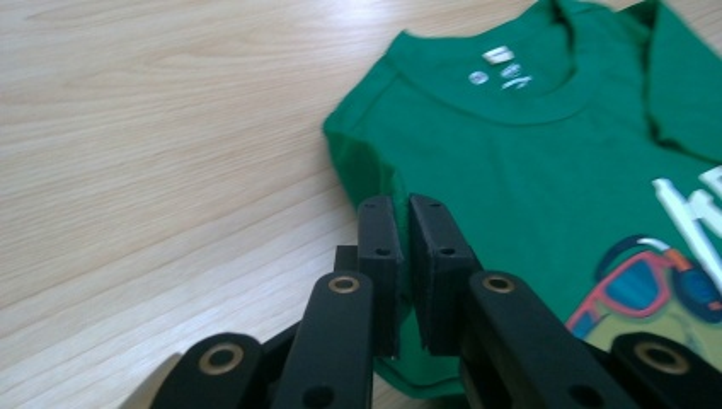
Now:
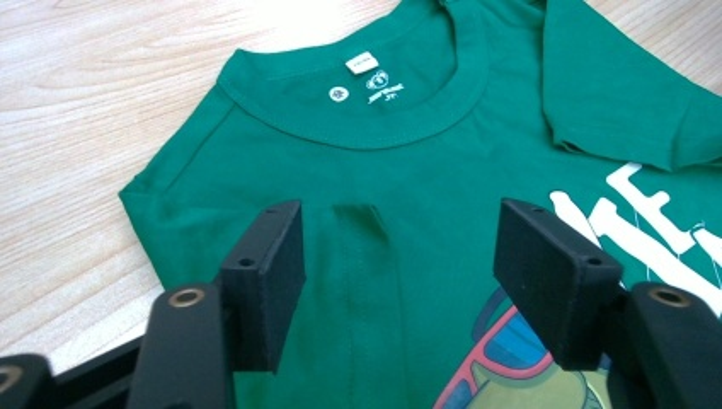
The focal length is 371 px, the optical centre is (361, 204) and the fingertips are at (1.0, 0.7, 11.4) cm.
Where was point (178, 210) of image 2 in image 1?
[362, 145]
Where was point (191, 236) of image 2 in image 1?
[372, 167]
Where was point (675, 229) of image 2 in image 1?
out of view
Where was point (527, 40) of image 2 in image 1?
[633, 53]
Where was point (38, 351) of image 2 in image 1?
[260, 240]
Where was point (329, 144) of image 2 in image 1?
[474, 115]
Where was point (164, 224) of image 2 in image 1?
[352, 154]
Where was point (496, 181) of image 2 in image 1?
[609, 164]
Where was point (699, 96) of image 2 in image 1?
out of view
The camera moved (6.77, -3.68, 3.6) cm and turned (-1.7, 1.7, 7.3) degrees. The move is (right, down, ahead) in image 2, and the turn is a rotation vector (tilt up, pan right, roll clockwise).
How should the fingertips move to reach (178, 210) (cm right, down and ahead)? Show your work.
Match in image 1: (362, 145)
Lens distortion: small
Corrected for the turn = (362, 145) rotated by (1.7, -1.7, -7.3) degrees = (343, 135)
Shift in x = 343 - 178 = 165 px
Pixels from centre = 343 - 361 = -18 px
Depth = (focal length · move right - pixels from centre · move ahead) / shift = (371 · 6.77 - (-18) · 3.6) / 165 = (2511.67 - (-64.8)) / 165 = 2576.47 / 165 = 15.6 cm
Right of the camera = (x - centre x) · depth / focal length = (178 - 361) · 15.6 / 371 = -7.7 cm
Down from the camera = (y - centre y) · depth / focal length = (210 - 204) · 15.6 / 371 = 0.3 cm
Offset = (right, down, depth) - fingertips = (-7.7, 0.3, 15.6) - (1.0, 0.7, 11.4) = (-8.7, -0.4, 4.2) cm
If I closed now, would that point be between the fingertips? no
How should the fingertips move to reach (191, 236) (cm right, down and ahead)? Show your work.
Match in image 1: (372, 167)
Lens distortion: small
Corrected for the turn = (372, 167) rotated by (1.7, -1.7, -7.3) degrees = (356, 155)
Shift in x = 356 - 191 = 165 px
Pixels from centre = 356 - 361 = -5 px
Depth = (focal length · move right - pixels from centre · move ahead) / shift = (371 · 6.77 - (-5) · 3.6) / 165 = (2511.67 - (-18)) / 165 = 2529.67 / 165 = 15.3 cm
Right of the camera = (x - centre x) · depth / focal length = (191 - 361) · 15.3 / 371 = -7.0 cm
Down from the camera = (y - centre y) · depth / focal length = (236 - 204) · 15.3 / 371 = 1.3 cm
Offset = (right, down, depth) - fingertips = (-7.0, 1.3, 15.3) - (1.0, 0.7, 11.4) = (-8.0, 0.6, 3.9) cm
If I closed now, would that point be between the fingertips? no
